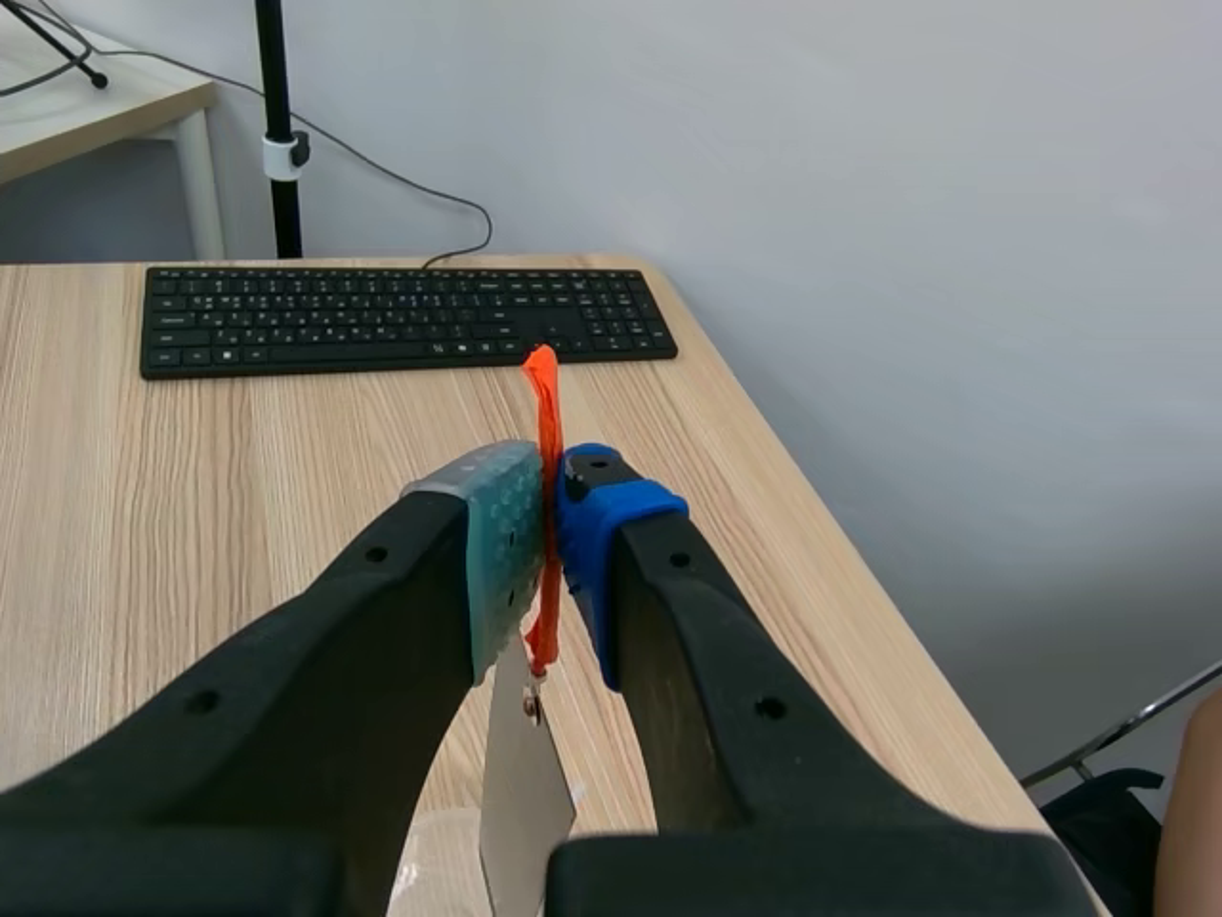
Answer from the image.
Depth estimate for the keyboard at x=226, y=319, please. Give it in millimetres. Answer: 562
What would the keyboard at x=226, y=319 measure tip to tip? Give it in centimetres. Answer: 41.7
